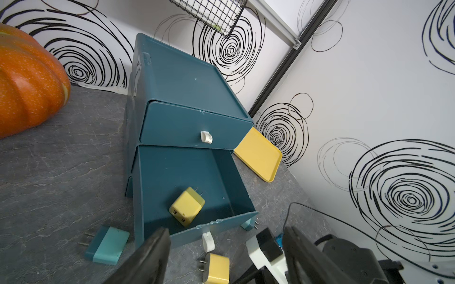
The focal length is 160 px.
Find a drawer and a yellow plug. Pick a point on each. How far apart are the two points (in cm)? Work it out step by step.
Drawer: at (168, 169), depth ~ 31.2 cm
Yellow plug: at (185, 208), depth ~ 25.5 cm
Offset across the image ~ 7.0 cm
Depth offset = 31.2 - 25.5 = 5.7 cm
Total distance = sqrt(offset across the image**2 + depth offset**2) = sqrt(7.0**2 + 5.7**2) = 9.0 cm
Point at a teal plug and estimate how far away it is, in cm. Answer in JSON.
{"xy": [105, 249], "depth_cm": 23.3}
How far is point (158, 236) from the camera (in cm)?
8.4
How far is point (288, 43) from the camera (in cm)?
73.5
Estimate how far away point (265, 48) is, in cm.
70.9
